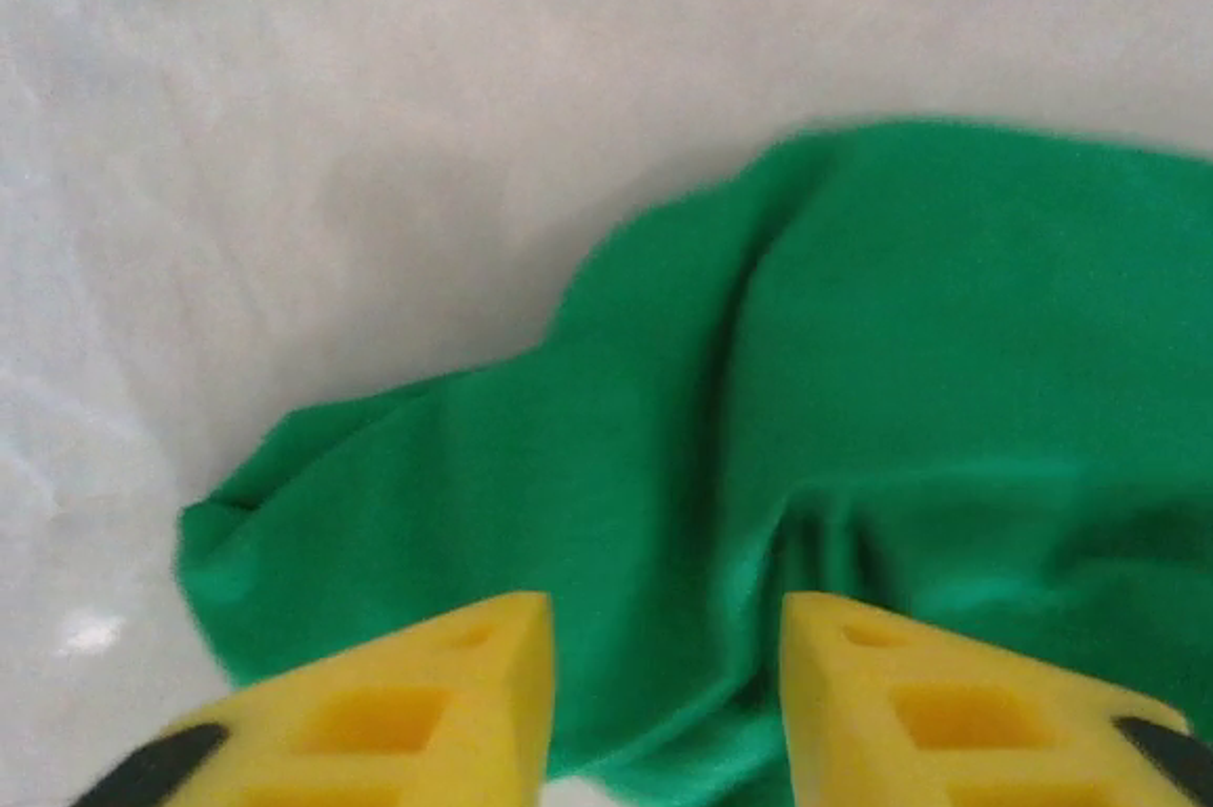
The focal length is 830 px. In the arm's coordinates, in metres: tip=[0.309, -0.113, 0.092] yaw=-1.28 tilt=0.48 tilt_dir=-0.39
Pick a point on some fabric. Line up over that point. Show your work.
Fabric: pixel (1001, 385)
Going straight down, the gripper lands at: (589, 530)
Error right in the picture ~ 0.072 m
Error up in the picture ~ 0.020 m
Picture right, in the arm's axes = (cos(yaw), sin(yaw)) = (cos(-1.28), sin(-1.28)) = (0.287, -0.958)
Picture up, in the arm's axes = (-sin(yaw), cos(yaw)) = (0.958, 0.287)
Move = error right * picture right + error up * picture up = 0.072 * (0.287, -0.958) + 0.020 * (0.958, 0.287) = (0.040, -0.063) m
Goal = tip + move = (0.309, -0.113) + (0.040, -0.063) = (0.349, -0.176) m
Length of the move = sqrt(0.040**2 + (-0.063)**2) = 0.075 m
Lined up before moving (within 0.02 m)? 0.075 >= 0.02, so no
